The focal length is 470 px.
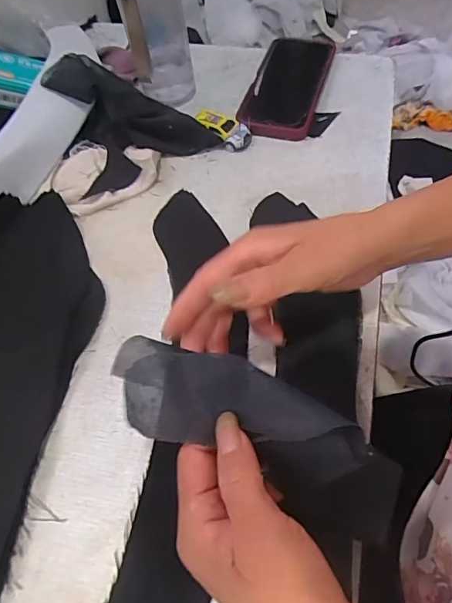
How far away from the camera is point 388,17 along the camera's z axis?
50.63 inches

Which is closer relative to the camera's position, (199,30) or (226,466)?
(226,466)

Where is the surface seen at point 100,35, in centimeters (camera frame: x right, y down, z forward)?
(-16.4, -34.9, 61.1)

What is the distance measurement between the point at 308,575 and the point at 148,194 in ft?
1.192

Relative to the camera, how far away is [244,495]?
0.657ft

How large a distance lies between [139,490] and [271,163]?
32.2cm

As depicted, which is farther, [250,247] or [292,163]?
[292,163]

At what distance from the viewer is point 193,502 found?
0.215 metres

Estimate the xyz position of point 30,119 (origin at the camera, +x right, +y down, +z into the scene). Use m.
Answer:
(-0.192, -0.180, 0.467)

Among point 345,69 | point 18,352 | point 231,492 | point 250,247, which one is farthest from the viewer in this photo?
point 345,69

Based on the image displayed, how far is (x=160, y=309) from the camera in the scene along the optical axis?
39.4 cm

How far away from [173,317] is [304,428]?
112 millimetres

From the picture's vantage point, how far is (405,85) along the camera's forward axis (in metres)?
1.044

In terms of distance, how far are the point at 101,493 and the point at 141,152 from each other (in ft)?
0.986

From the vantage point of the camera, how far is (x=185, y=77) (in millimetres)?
521

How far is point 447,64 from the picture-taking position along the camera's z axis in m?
1.066

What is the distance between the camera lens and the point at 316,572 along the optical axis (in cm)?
18.9

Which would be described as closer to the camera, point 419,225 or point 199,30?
point 419,225

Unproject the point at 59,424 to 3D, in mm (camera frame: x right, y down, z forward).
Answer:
(-119, 88, 352)

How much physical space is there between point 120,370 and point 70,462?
123mm

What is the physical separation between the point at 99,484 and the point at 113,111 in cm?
36.2

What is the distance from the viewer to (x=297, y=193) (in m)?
0.445

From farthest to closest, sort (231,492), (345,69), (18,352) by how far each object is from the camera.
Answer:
1. (345,69)
2. (18,352)
3. (231,492)
